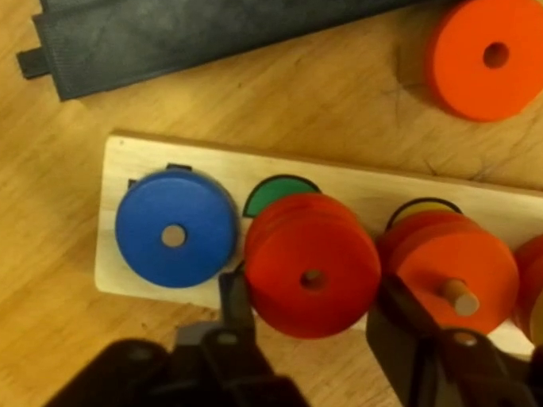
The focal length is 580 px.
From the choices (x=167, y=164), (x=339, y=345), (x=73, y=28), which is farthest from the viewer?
(x=339, y=345)

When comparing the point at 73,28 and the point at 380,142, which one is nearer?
the point at 73,28

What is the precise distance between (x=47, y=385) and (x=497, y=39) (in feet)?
0.630

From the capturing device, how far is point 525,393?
10.4 cm

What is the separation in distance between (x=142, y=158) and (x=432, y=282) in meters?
0.096

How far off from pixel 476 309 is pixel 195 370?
94 millimetres

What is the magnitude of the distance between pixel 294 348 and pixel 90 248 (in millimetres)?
83

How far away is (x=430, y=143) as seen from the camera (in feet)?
0.644

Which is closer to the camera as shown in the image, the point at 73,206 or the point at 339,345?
the point at 73,206

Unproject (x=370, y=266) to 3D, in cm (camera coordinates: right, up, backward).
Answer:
(2.6, -1.7, -15.7)

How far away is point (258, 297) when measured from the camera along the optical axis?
0.157m

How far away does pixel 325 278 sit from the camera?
0.520 ft

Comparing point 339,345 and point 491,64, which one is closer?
point 491,64

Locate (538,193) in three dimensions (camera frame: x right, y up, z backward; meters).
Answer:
(0.083, 0.003, -0.195)

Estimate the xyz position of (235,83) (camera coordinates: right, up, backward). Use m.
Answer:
(-0.012, 0.038, -0.187)

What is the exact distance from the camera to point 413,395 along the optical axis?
14.0cm

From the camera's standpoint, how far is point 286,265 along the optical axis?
0.155 meters

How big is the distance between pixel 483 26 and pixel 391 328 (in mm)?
91

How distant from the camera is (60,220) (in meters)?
0.194

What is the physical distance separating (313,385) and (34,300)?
0.108m

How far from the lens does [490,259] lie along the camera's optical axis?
0.173m

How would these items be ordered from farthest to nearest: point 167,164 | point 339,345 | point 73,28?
point 339,345
point 167,164
point 73,28

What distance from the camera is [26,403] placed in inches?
8.39
